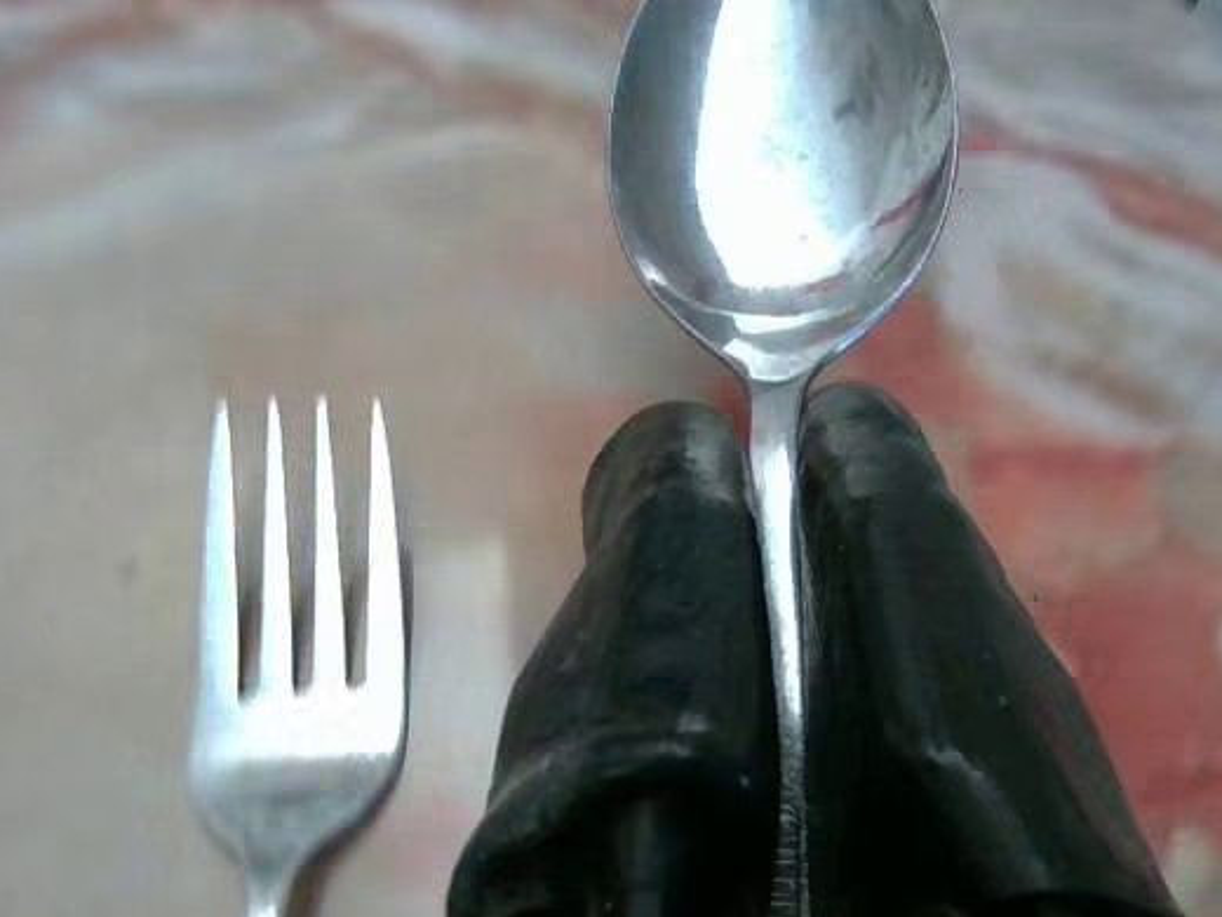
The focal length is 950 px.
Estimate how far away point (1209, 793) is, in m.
0.130
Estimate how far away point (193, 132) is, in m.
0.172
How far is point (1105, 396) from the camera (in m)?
0.182
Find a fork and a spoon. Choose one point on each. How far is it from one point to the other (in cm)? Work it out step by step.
Fork: pixel (292, 762), depth ≈ 10.3 cm
Spoon: pixel (783, 130), depth ≈ 10.9 cm
Difference across the image ≈ 8.9 cm
Depth difference = 10.9 - 10.3 = 0.6 cm
Distance = √(difference across the image² + depth difference²) = √(8.9² + 0.6²) = 8.9 cm
